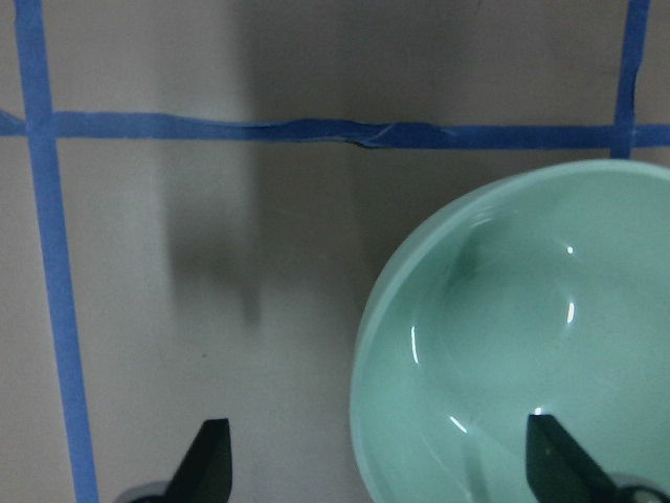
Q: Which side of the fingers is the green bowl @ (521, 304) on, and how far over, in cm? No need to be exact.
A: 7 cm right
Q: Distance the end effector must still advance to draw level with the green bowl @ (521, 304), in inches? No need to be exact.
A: 2 in
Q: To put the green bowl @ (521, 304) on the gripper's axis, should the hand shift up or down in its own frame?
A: up
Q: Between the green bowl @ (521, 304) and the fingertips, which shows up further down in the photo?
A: the fingertips
